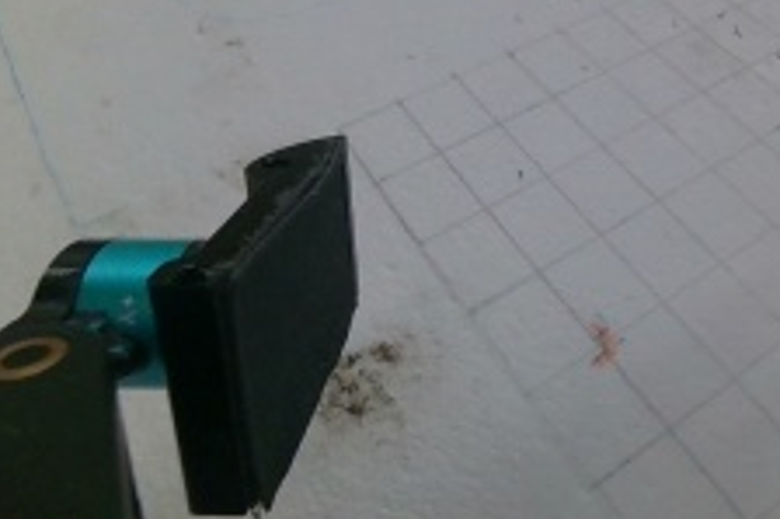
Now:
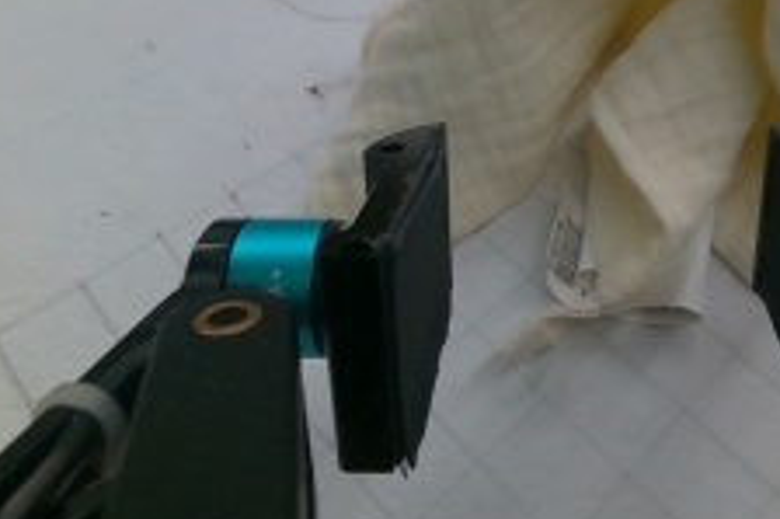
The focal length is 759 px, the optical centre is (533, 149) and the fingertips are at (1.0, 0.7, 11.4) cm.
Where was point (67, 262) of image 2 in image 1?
[388, 86]
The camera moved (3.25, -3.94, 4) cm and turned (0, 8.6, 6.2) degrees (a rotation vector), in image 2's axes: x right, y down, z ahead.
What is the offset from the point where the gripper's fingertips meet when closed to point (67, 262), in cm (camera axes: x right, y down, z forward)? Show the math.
In image 1: (388, 86)
Lens distortion: small
With the camera's turn undone = (388, 86) rotated by (0, -8.6, -6.2) degrees = (259, 106)
Shift in x = 259 - 67 = 192 px
Pixels from centre = 259 - 533 = -274 px
Depth = (focal length * move right - pixels from centre * move ahead) / shift = (759 * 3.25 - (-274) * 4) / 192 = (2466.75 - (-1096)) / 192 = 3562.75 / 192 = 18.6 cm
Right of the camera = (x - centre x) * depth / focal length = (67 - 533) * 18.6 / 759 = -11.4 cm
Down from the camera = (y - centre y) * depth / focal length = (262 - 149) * 18.6 / 759 = 2.8 cm
From the fingertips = (right, down, depth) - fingertips = (-11.4, 2.8, 18.6) - (1.0, 0.7, 11.4) = (-12.4, 2.1, 7.2) cm
Is that point where the fingertips would close? no
